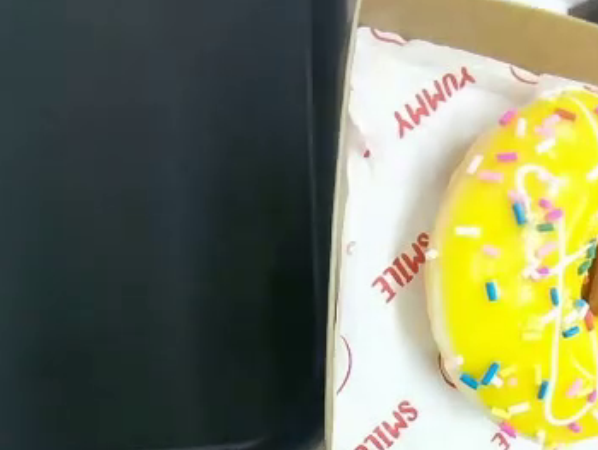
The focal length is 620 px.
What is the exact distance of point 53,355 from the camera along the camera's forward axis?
0.812 ft

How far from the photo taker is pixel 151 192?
10.35 inches

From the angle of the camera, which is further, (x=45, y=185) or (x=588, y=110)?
(x=45, y=185)

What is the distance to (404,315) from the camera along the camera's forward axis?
14.5cm

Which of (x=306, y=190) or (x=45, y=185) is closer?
(x=45, y=185)

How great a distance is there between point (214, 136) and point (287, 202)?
0.04 m

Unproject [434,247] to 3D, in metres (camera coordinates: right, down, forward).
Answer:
(0.029, 0.005, 0.130)

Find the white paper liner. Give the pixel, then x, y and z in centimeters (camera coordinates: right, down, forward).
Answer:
(393, 331), at (2.3, 2.5, 14.5)

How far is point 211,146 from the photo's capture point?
0.27 m

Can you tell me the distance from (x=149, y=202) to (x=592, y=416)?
0.20 meters

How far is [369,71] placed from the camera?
142mm

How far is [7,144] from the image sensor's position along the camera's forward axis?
245 millimetres

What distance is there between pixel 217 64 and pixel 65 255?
10.7 cm

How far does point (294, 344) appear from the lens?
27.9 cm

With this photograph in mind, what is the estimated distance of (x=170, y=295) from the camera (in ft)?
0.86

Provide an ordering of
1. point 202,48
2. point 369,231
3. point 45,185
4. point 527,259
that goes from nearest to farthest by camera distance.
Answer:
point 527,259 < point 369,231 < point 45,185 < point 202,48

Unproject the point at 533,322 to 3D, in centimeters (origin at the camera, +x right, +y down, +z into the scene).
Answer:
(4.8, 1.9, 11.9)

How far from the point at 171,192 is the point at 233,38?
76 millimetres
